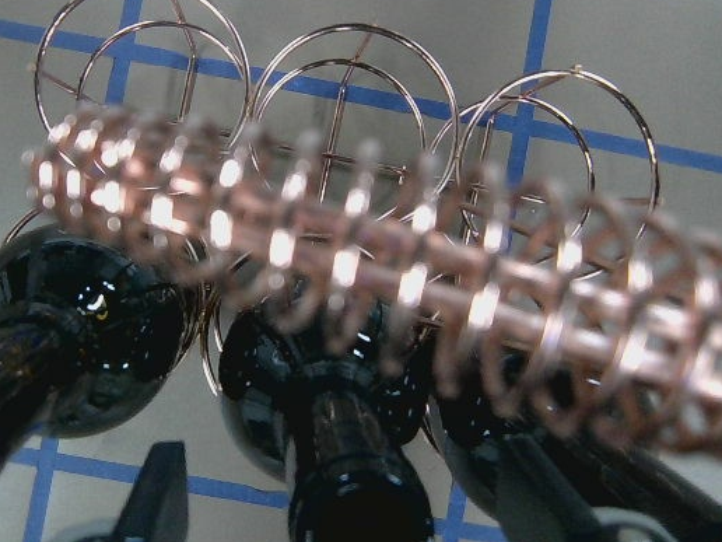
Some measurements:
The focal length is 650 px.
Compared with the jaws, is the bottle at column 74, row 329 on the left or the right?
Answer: left
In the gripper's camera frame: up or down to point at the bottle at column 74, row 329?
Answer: up
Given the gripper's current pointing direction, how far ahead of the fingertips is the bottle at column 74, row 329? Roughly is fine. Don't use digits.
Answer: one inch
